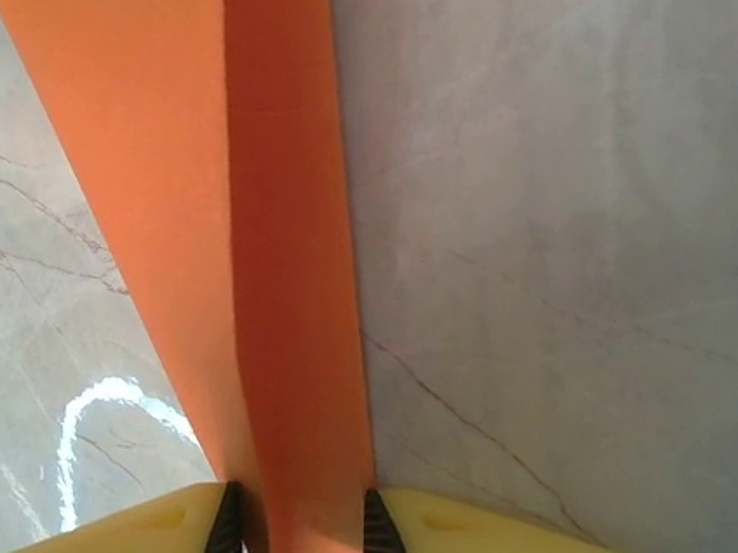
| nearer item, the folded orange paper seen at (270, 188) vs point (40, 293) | The folded orange paper seen at (270, 188) |
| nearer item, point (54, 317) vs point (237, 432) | Point (237, 432) |
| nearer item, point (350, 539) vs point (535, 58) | Point (535, 58) |
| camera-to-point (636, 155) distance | 7 centimeters |
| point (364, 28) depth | 7 centimeters |
